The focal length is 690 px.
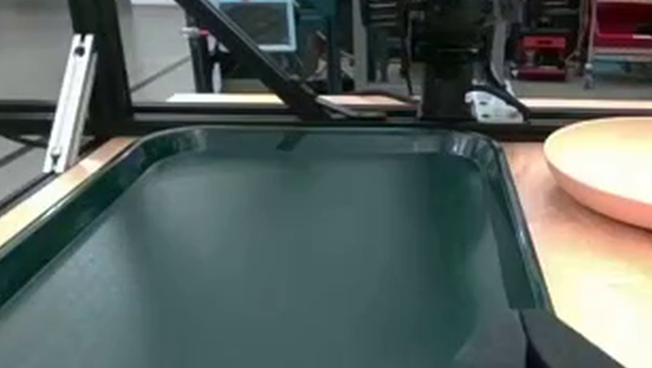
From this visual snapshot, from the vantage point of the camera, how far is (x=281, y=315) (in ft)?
1.356

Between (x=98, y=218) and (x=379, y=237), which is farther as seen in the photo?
(x=98, y=218)

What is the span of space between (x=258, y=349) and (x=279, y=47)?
2.026 m

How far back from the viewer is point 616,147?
0.620 metres

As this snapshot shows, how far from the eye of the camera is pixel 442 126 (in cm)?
69.4

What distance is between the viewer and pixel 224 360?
1.239 ft

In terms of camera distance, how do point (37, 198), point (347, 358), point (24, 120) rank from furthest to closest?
1. point (24, 120)
2. point (37, 198)
3. point (347, 358)

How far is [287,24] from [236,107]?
1591 mm

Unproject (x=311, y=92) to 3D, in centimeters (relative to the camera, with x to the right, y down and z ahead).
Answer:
(-1.2, -9.3, 72.8)

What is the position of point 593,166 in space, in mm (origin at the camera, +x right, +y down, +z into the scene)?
(245, -16, 603)

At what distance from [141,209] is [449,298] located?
0.892ft

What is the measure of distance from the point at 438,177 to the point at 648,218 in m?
0.193

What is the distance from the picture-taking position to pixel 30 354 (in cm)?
39.4

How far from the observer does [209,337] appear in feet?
1.313

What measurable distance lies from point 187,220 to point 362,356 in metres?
0.222

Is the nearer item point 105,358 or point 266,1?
point 105,358

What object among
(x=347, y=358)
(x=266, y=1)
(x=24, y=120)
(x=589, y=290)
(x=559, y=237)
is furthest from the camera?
(x=266, y=1)

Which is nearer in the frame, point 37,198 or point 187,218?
point 187,218

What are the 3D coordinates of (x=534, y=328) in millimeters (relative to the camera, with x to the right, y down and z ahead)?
(29, 20, 92)

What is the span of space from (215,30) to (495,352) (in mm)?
654

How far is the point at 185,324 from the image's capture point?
413mm

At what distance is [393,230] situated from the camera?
510mm

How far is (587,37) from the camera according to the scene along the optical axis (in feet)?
11.779
